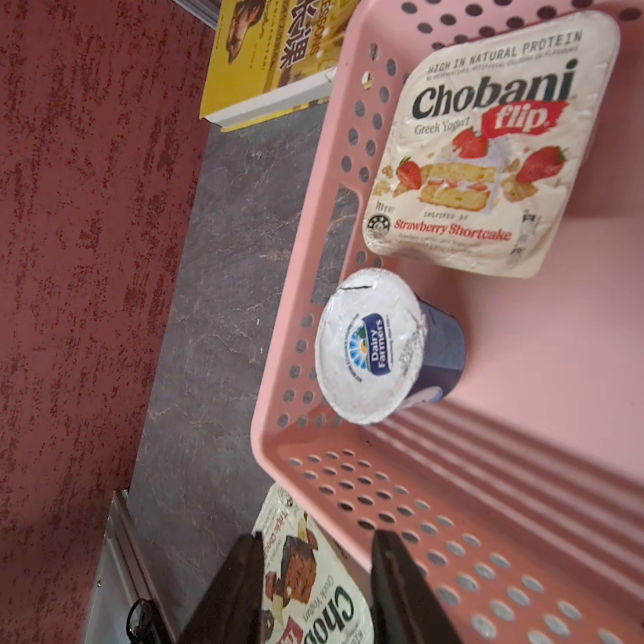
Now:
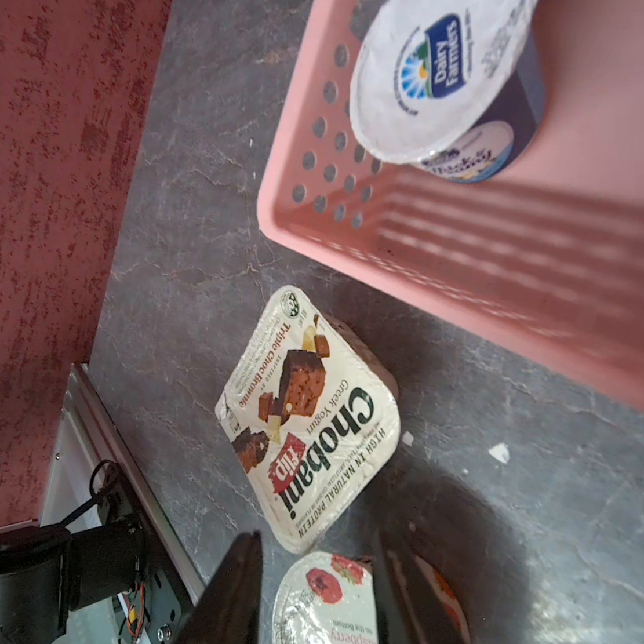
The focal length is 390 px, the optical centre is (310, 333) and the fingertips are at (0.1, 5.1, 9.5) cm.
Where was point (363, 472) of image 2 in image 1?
out of view
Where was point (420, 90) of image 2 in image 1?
[362, 362]
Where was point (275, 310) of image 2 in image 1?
[274, 499]
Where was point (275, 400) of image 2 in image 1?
[278, 580]
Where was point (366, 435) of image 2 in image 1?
[349, 633]
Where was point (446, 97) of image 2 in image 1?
[378, 376]
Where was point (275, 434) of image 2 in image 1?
[278, 615]
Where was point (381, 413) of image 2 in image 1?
[359, 616]
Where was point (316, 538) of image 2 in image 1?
out of view
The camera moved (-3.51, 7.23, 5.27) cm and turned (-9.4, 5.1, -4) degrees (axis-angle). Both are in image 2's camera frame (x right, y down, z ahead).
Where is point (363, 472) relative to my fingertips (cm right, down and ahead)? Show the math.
Match in image 1: out of view, so can't triangulate
Estimated depth ~ 18.4 cm
Right of the camera ~ 2.5 cm
Down from the camera ~ 6.1 cm
From the fingertips = (right, down, depth) - fingertips = (2.5, 6.1, 18.4) - (0.1, 5.1, 9.5) = (2.4, 1.0, 8.9) cm
Between the fingers? no
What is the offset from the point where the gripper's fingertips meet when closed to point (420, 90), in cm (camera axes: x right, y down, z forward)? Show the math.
Match in image 1: (362, 362)
Lens distortion: small, but non-square pixels can throw off triangulation
Estimated depth ~ 15.6 cm
Right of the camera ~ 4.4 cm
Down from the camera ~ -9.1 cm
From the fingertips = (right, down, depth) - fingertips = (4.4, -9.1, 15.6) - (0.1, 5.1, 9.5) = (4.3, -14.2, 6.1) cm
Between the fingers? no
